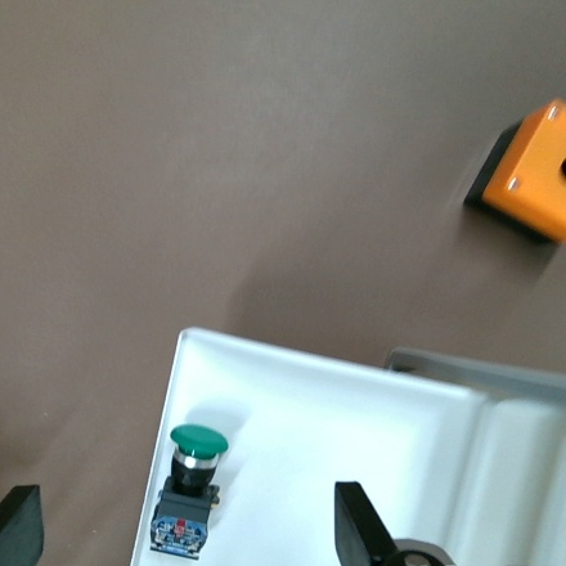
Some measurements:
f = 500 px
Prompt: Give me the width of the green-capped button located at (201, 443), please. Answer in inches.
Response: Around 1.3 inches.

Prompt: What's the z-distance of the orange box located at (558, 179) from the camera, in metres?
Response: Around 0.353 metres.

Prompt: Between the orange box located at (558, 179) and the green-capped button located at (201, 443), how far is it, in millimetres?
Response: Around 313 millimetres.

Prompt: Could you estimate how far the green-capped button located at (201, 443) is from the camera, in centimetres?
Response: Around 30.6 centimetres.

